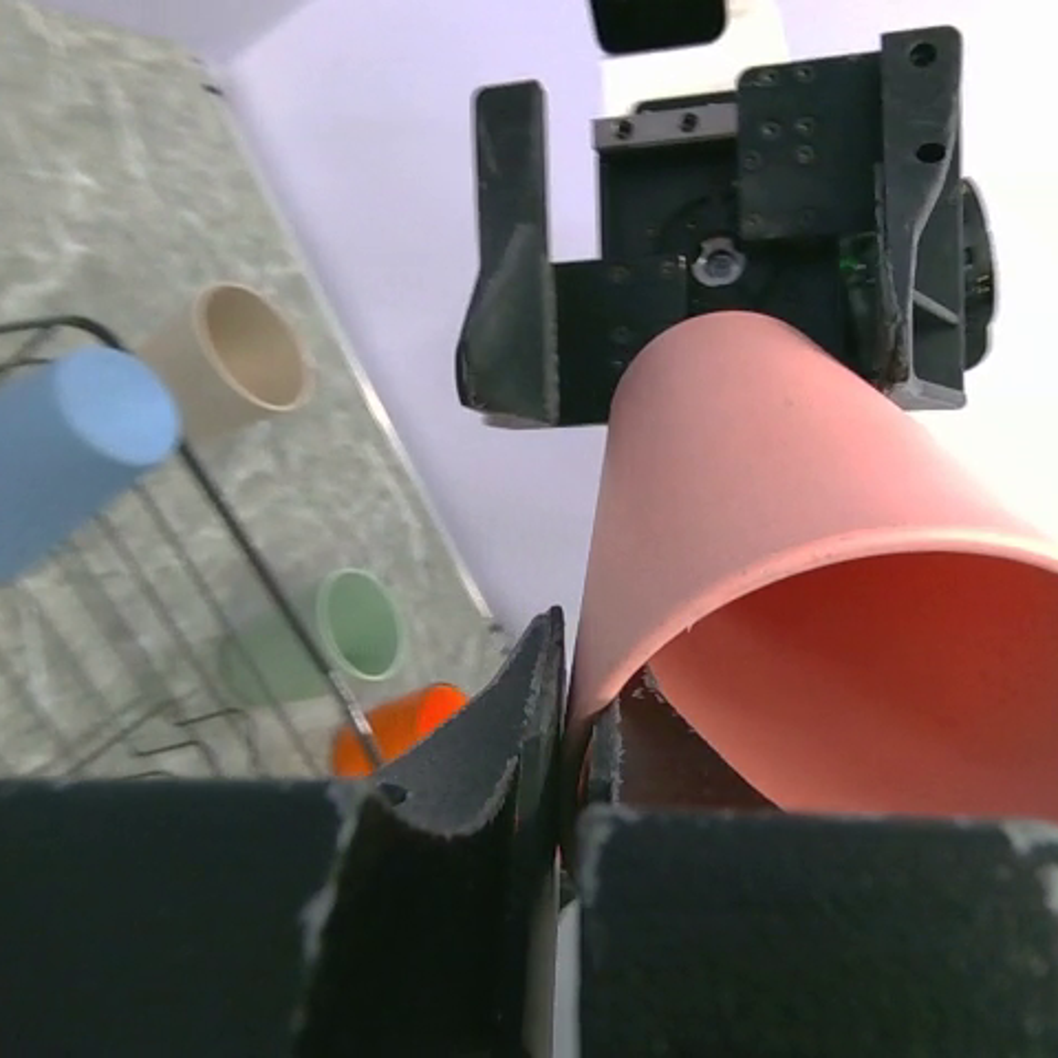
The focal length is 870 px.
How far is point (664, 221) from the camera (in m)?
0.267
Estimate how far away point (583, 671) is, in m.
0.111
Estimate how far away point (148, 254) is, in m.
0.660
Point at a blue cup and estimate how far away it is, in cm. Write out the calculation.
Location: (38, 452)
Edge pixels: (0, 386), (73, 532)
Size in pixels = sqrt((73 - 0)^2 + (532 - 386)^2) = 163 px
True size: about 7.7 cm
Distance from the camera = focal length * true size / size in pixels = 870 * 7.7 / 163 = 41.1 cm
